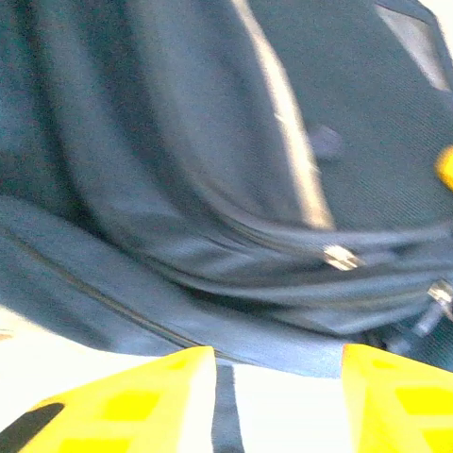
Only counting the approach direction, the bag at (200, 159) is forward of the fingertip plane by 6.7 cm.
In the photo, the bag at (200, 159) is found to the left of the gripper.
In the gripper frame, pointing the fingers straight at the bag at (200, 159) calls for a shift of 2.9 cm to the left and 3.5 cm up.
